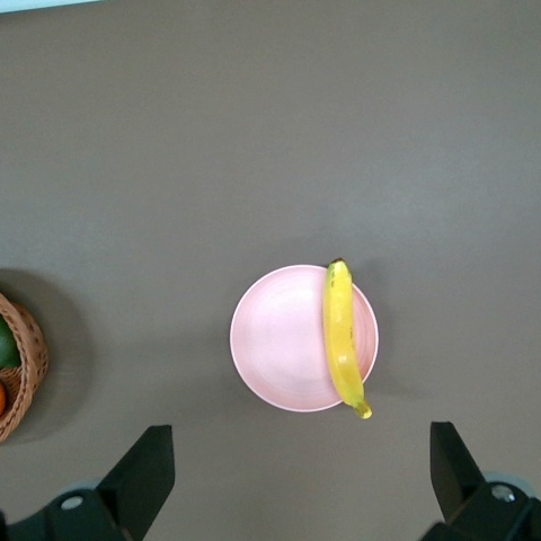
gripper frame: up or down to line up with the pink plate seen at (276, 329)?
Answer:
Down.
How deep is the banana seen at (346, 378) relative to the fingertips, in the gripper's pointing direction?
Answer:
About 36.1 centimeters.
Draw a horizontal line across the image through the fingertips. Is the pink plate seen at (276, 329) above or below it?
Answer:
Above.
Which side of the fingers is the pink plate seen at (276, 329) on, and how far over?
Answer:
Left 5.9 centimeters.
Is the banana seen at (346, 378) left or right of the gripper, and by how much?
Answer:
Right 3.4 centimeters.
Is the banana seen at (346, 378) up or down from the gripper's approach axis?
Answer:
Down.
